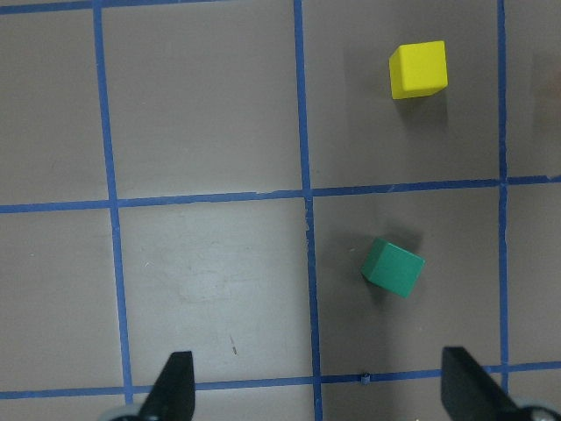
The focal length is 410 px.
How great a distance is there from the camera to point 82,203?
496 millimetres

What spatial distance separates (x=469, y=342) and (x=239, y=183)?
1.155 ft

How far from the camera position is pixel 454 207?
0.501 meters

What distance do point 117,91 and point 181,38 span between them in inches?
3.88

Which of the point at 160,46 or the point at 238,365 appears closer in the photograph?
the point at 160,46

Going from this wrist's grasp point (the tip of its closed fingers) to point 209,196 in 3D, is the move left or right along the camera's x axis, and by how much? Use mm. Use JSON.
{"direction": "left", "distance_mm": 102}

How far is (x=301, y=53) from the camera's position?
1.589 feet

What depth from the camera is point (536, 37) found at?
486mm

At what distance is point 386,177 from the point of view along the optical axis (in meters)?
0.497

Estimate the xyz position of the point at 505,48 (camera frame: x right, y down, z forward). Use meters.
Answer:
(0.267, -0.196, 0.486)

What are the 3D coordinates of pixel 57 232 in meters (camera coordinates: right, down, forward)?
(-0.276, 0.025, 0.498)

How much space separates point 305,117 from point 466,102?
196 mm

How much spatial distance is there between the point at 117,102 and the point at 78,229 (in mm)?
162

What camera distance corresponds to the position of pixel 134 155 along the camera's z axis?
49.2cm

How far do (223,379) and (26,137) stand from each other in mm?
383

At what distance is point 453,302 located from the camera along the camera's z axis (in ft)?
1.675

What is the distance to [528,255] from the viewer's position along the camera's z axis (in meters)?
0.507

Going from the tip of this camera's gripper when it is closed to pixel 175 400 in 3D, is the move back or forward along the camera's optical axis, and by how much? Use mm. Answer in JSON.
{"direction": "back", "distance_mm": 38}

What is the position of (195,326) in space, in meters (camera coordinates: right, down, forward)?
(-0.109, 0.143, 0.509)

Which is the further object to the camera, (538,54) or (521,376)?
(521,376)

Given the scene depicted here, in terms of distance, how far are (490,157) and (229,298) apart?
1.198 ft

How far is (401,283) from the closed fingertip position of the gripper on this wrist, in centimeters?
31.9

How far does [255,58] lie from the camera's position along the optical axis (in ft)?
1.589

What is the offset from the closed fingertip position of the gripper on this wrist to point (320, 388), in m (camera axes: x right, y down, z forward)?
(0.035, 0.166, 0.357)
